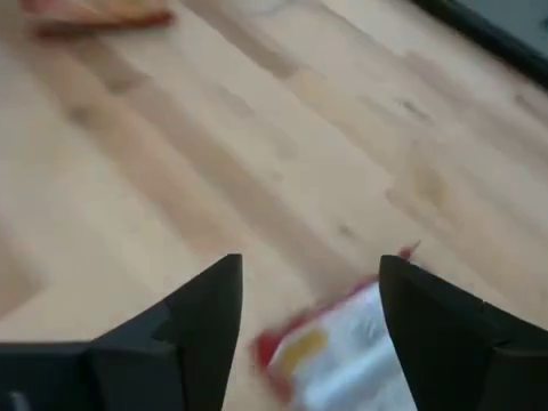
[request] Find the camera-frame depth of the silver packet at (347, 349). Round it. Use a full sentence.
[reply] The silver packet at (347, 349) is at a depth of 21 cm.
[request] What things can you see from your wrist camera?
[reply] Gripper fingers, red-edged packets, wooden surface, dark-edged grey object
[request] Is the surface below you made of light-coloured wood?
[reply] Yes, it is.
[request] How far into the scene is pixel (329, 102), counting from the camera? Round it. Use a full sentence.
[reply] Pixel (329, 102) sits 38 cm from the camera.
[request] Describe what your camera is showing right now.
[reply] Two black gripper fingers are above a pale wooden surface, with a blurry silvery-white packet with red edges near them, another reddish item at the top left and a dark-edged grey object at the top right.
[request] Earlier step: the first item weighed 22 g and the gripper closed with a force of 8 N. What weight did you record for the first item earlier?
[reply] The first item weighed 22 g.
